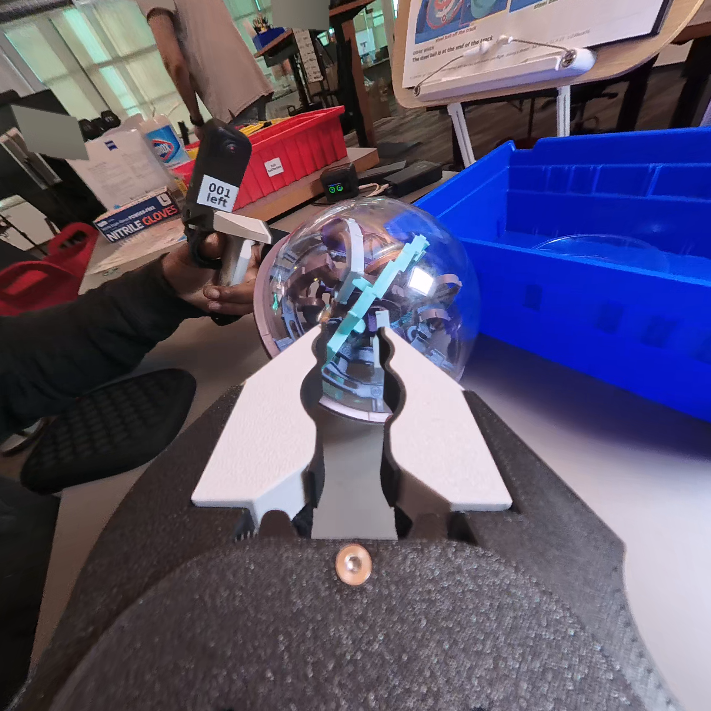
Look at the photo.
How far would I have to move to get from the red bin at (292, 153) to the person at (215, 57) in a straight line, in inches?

45.1 inches

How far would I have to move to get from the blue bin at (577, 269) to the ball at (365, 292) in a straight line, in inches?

5.1 inches

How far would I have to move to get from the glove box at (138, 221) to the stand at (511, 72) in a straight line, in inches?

37.6 inches

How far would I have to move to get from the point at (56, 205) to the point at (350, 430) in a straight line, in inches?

129.3 inches

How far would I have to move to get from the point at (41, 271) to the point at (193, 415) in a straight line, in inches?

35.1 inches

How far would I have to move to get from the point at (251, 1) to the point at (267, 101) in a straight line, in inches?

221.3 inches

